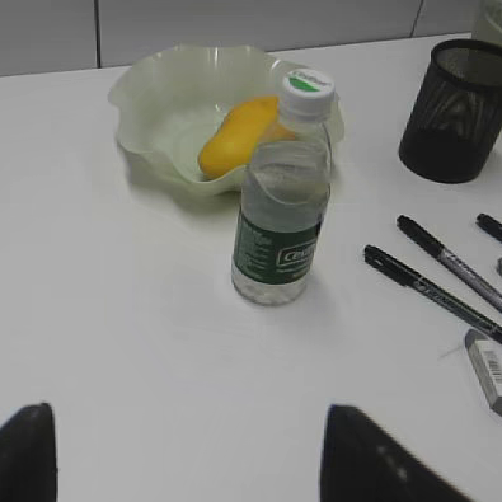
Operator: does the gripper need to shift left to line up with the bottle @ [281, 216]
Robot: no
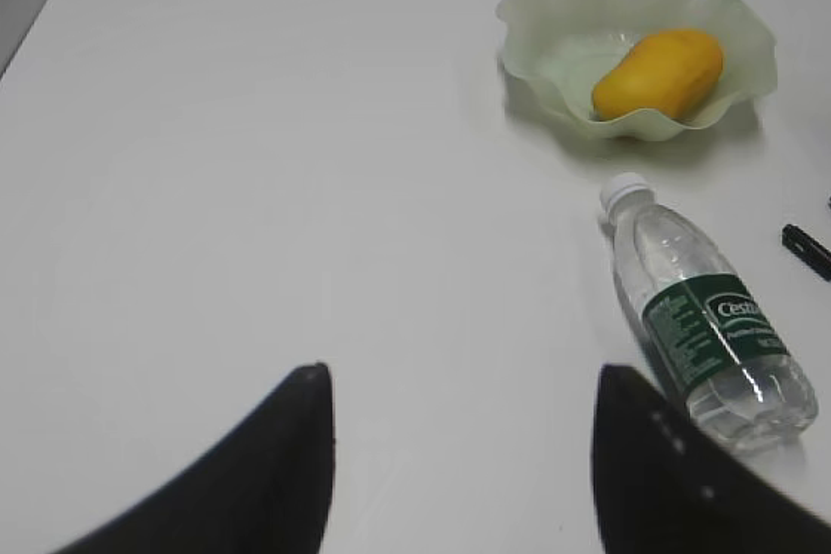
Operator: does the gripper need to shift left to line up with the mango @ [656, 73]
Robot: no
